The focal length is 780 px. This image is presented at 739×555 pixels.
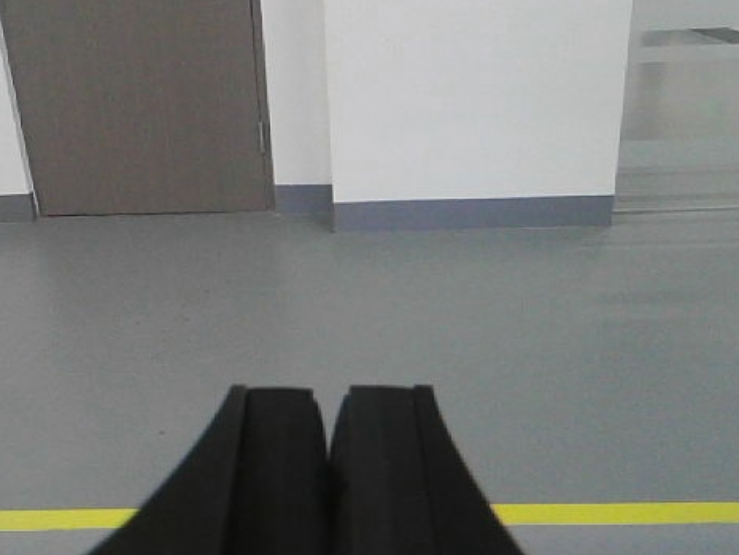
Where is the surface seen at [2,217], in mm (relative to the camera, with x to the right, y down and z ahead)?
(-1399, -230, 2935)

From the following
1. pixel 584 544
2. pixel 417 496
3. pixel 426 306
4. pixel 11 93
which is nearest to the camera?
pixel 417 496

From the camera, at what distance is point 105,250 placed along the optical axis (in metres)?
2.63

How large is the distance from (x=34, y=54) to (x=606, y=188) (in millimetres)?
2031

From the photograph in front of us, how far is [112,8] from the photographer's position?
2.63 metres

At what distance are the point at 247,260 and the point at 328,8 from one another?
0.83m

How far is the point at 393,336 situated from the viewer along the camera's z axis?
202.5 centimetres

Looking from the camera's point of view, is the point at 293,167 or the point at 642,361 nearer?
the point at 642,361

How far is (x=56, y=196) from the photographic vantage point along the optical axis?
9.544ft

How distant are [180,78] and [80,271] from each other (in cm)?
77.4

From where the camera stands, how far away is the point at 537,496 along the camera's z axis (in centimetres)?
146.8

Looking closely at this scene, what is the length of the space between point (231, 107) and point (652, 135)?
4.786 feet

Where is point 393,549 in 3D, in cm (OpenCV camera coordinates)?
(0.3, 3.1, 9.1)

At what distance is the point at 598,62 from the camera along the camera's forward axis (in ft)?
8.16

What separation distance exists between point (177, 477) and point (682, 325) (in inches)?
82.89

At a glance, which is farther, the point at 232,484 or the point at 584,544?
the point at 584,544

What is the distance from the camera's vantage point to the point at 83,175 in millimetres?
2877

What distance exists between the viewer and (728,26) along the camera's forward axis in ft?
8.39

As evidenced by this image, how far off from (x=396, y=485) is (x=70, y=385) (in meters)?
1.90

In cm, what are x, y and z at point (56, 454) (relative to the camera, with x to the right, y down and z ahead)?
(-64.5, 36.3, 161.3)

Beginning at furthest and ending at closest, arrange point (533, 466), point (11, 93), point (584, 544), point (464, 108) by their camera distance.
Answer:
point (11, 93), point (464, 108), point (533, 466), point (584, 544)

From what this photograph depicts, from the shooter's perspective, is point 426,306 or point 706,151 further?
point 706,151

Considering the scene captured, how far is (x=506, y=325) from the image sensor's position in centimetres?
206.5
